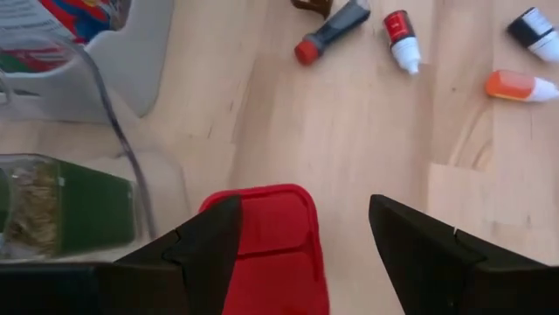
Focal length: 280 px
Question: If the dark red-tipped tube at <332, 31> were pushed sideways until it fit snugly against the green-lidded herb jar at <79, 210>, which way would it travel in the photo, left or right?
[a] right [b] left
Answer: b

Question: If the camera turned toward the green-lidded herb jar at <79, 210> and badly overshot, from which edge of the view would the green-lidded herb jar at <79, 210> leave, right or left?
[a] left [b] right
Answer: b

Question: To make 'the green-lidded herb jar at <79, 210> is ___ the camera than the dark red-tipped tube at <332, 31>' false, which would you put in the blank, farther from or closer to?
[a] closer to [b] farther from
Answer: b

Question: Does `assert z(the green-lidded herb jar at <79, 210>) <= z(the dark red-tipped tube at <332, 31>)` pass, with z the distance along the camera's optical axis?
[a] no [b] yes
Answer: b

